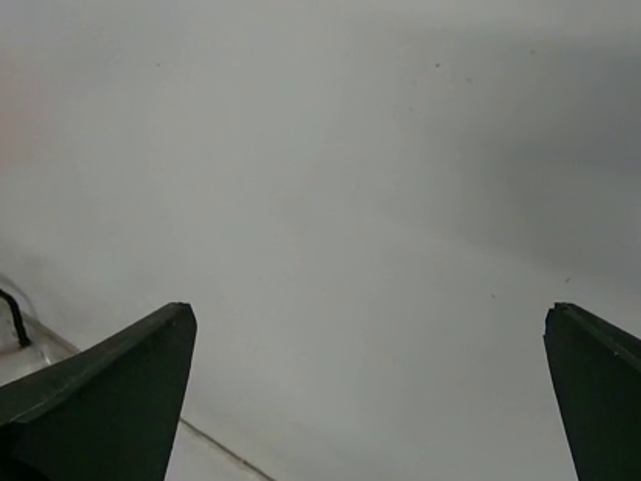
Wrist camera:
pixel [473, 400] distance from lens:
13 inches.
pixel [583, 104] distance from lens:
10 inches.
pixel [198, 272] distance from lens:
18 inches.
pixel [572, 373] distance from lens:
5 inches.
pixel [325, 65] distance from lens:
13 inches.
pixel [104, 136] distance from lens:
19 inches.
